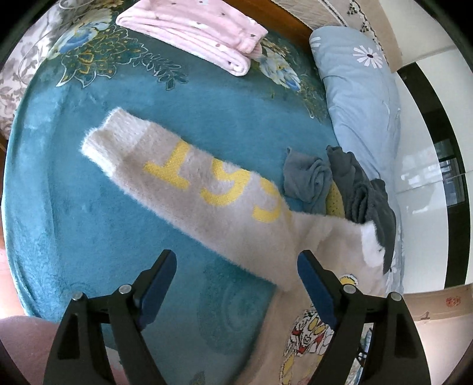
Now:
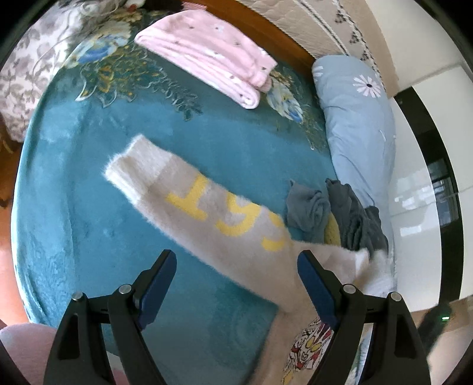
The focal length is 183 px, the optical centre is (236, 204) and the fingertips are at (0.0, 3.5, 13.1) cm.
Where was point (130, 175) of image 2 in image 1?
[105, 147]
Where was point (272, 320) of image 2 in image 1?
[269, 300]
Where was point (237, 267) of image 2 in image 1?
[226, 240]
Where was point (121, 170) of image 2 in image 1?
[97, 143]
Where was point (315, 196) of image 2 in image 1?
[315, 163]
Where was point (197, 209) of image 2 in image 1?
[178, 177]
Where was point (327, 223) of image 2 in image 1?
[329, 193]
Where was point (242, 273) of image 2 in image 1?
[232, 247]
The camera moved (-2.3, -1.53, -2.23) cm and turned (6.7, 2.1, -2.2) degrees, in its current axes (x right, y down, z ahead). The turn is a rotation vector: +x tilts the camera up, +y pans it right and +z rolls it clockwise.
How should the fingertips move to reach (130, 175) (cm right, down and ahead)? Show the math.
Match in image 1: (105, 147)
Lens distortion: too large to triangulate
Depth by eye ≈ 17.2 cm
Right of the camera ≈ -11.5 cm
Down from the camera ≈ -3.1 cm
From the fingertips = (right, down, depth) − fingertips = (-11.5, -3.1, 17.2) − (0.0, 3.5, 13.1) = (-11.5, -6.6, 4.1) cm
Would closing now pinch that exact spot? no
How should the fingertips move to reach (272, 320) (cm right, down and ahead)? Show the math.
Match in image 1: (269, 300)
Lens distortion: too large to triangulate
Depth by eye ≈ 24.9 cm
Right of the camera ≈ 5.8 cm
Down from the camera ≈ 18.9 cm
From the fingertips = (right, down, depth) − fingertips = (5.8, 18.9, 24.9) − (0.0, 3.5, 13.1) = (5.8, 15.4, 11.8) cm
Would closing now pinch that exact spot? no
